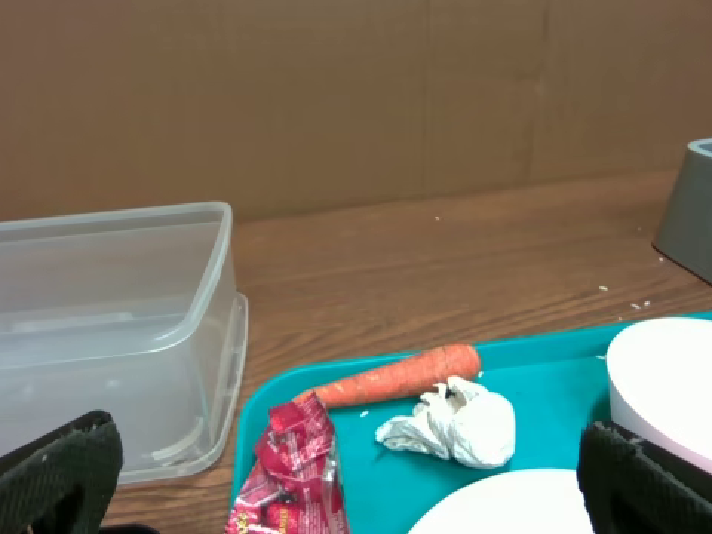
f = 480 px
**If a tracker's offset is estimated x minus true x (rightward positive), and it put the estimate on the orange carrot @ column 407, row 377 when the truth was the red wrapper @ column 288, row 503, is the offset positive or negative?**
Positive

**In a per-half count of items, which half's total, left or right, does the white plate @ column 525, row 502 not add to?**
Left

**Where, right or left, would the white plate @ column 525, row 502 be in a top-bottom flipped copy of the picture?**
Right

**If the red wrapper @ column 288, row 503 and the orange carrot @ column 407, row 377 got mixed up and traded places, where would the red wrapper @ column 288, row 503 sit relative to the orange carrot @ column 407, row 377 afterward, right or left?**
Right

